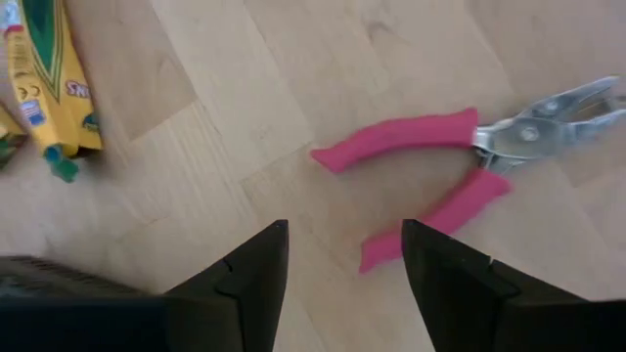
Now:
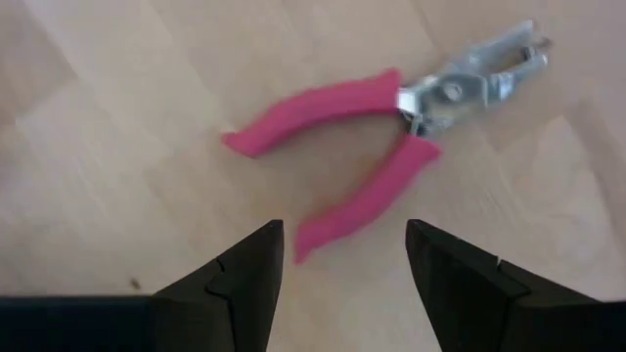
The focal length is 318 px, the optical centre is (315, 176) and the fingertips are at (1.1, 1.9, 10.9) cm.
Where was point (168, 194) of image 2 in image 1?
[260, 200]
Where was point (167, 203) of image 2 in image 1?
[258, 209]
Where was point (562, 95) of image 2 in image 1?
out of view
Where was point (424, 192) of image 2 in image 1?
[494, 220]
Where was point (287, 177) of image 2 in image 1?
[366, 196]
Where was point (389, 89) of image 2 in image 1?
[467, 126]
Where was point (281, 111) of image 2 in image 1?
[366, 135]
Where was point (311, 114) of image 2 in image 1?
[393, 141]
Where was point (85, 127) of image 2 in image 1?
[199, 139]
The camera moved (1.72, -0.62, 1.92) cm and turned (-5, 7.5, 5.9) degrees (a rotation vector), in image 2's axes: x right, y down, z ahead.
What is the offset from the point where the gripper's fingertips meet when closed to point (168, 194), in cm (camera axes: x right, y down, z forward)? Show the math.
Same point in image 1: (260, 200)
Lens distortion: small
With the camera's turn undone = (260, 200) rotated by (5, -7.5, -5.9) degrees = (218, 180)
Disparity in x = 218 - 168 = 50 px
Pixels from centre = 218 - 315 = -97 px
Depth = (focal length * move right - pixels from centre * move ahead) / disparity = (318 * 1.72 - (-97) * 1.92) / 50 = (546.96 - (-186.24)) / 50 = 733.2 / 50 = 14.7 cm
Right of the camera = (x - centre x) * depth / focal length = (168 - 315) * 14.7 / 318 = -6.8 cm
Down from the camera = (y - centre y) * depth / focal length = (194 - 176) * 14.7 / 318 = 0.8 cm
Offset = (right, down, depth) - fingertips = (-6.8, 0.8, 14.7) - (1.1, 1.9, 10.9) = (-7.9, -1.1, 3.8) cm
Between the fingers? no
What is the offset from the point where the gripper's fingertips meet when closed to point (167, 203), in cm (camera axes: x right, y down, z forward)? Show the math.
Same point in image 1: (258, 209)
Lens distortion: small
With the camera's turn undone = (258, 209) rotated by (5, -7.5, -5.9) degrees = (217, 190)
Disparity in x = 217 - 167 = 50 px
Pixels from centre = 217 - 315 = -98 px
Depth = (focal length * move right - pixels from centre * move ahead) / disparity = (318 * 1.72 - (-98) * 1.92) / 50 = (546.96 - (-188.16)) / 50 = 735.12 / 50 = 14.7 cm
Right of the camera = (x - centre x) * depth / focal length = (167 - 315) * 14.7 / 318 = -6.8 cm
Down from the camera = (y - centre y) * depth / focal length = (203 - 176) * 14.7 / 318 = 1.2 cm
Offset = (right, down, depth) - fingertips = (-6.8, 1.2, 14.7) - (1.1, 1.9, 10.9) = (-7.9, -0.7, 3.8) cm
Between the fingers? no
